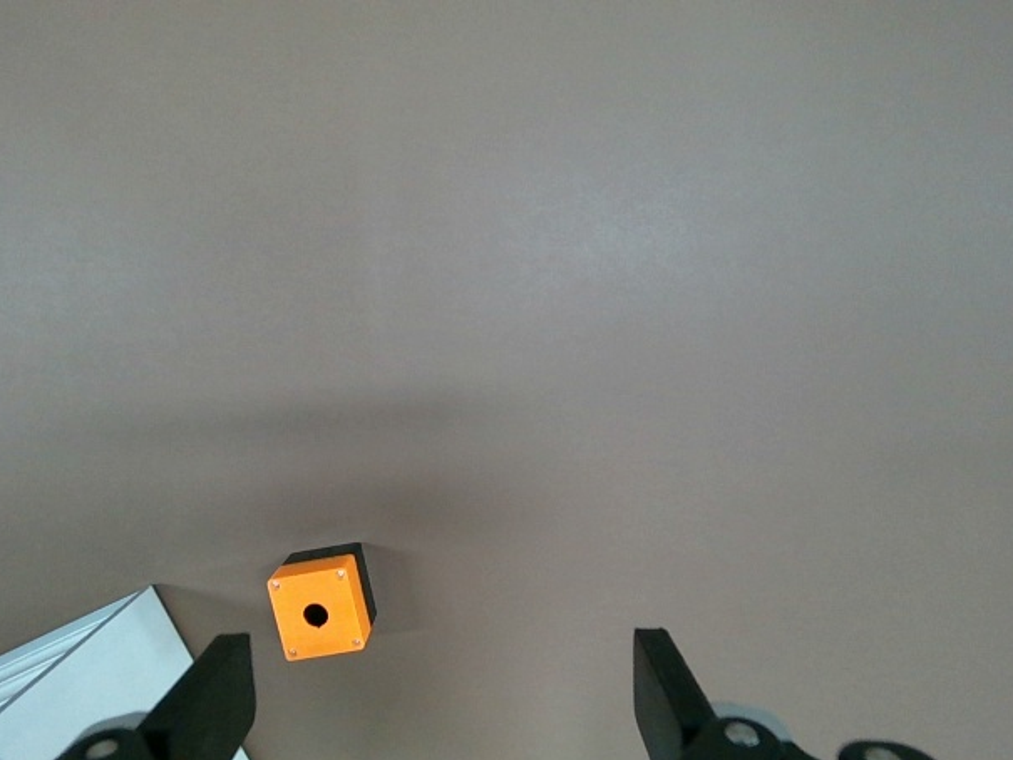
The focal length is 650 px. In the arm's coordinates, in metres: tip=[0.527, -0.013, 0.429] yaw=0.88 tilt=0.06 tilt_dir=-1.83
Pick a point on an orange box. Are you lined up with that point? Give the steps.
Orange box: pixel (320, 590)
Where the gripper would land: (494, 403)
Offset right in the image: about -0.149 m
Offset up in the image: about -0.154 m
Image right, in the arm's axes = (cos(yaw), sin(yaw)) = (cos(0.88), sin(0.88)) = (0.637, 0.771)
Image up, in the arm's axes = (-sin(yaw), cos(yaw)) = (-0.771, 0.637)
Move = offset right * image right + offset up * image up = -0.149 * (0.637, 0.771) + (-0.154) * (-0.771, 0.637) = (0.024, -0.213) m
New position = tip + move = (0.527, -0.013) + (0.024, -0.213) = (0.551, -0.226) m
Distance to move = sqrt(0.024^2 + (-0.213)^2) = 0.214 m
Lined up (within 0.02 m)? 0.214 >= 0.02, so no
